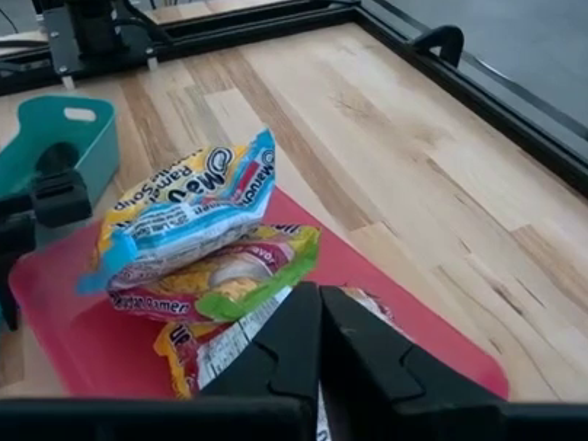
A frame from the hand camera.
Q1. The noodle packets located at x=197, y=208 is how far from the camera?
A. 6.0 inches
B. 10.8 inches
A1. B. 10.8 inches

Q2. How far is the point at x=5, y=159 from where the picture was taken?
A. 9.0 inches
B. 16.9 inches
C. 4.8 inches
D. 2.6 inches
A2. B. 16.9 inches

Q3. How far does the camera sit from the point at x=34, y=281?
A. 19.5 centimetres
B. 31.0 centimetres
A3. B. 31.0 centimetres

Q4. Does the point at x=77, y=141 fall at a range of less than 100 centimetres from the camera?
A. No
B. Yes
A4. B. Yes

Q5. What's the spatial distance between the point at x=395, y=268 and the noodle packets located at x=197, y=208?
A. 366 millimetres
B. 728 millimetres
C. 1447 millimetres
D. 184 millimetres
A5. D. 184 millimetres

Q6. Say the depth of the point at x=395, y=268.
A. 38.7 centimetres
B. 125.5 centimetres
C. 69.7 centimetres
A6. A. 38.7 centimetres

